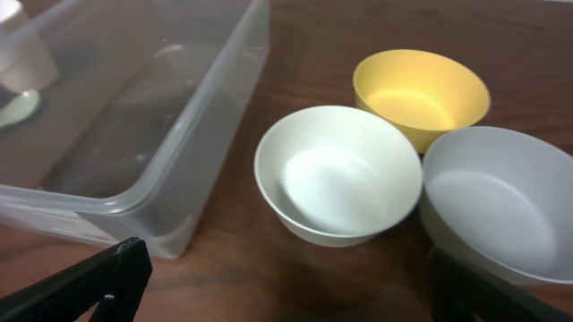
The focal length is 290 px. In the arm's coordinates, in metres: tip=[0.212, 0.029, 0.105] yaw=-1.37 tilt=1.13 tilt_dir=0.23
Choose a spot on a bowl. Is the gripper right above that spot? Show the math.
Bowl: at (338, 168)
Where the gripper would land: below the picture
Offset right in the picture ≈ 0.040 m
Offset up in the picture ≈ 0.128 m
Picture right, in the arm's axes = (cos(yaw), sin(yaw)) = (cos(-1.37), sin(-1.37)) = (0.199, -0.980)
Picture up, in the arm's axes = (-sin(yaw), cos(yaw)) = (0.980, 0.199)
Move = offset right × picture right + offset up × picture up = 0.040 × (0.199, -0.980) + 0.128 × (0.980, 0.199) = (0.133, -0.014) m
Target = tip + move = (0.212, 0.029) + (0.133, -0.014) = (0.345, 0.015) m
Distance to move = √(0.133² + (-0.014)²) = 0.134 m
Lined up (within 0.02 m)? 0.134 ≥ 0.02, so no
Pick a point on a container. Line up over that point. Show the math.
Container: at (114, 151)
Where the gripper would land: below the picture
Offset right in the picture ≈ -0.177 m
Offset up in the picture ≈ 0.154 m
Picture right, in the arm's axes = (cos(yaw), sin(yaw)) = (cos(-1.37), sin(-1.37)) = (0.199, -0.980)
Picture up, in the arm's axes = (-sin(yaw), cos(yaw)) = (0.980, 0.199)
Move = offset right × picture right + offset up × picture up = -0.177 × (0.199, -0.980) + 0.154 × (0.980, 0.199) = (0.116, 0.204) m
Target = tip + move = (0.212, 0.029) + (0.116, 0.204) = (0.328, 0.233) m
Distance to move = √(0.116² + 0.204²) = 0.235 m
Lined up before moving (within 0.02 m)? 0.235 ≥ 0.02, so no
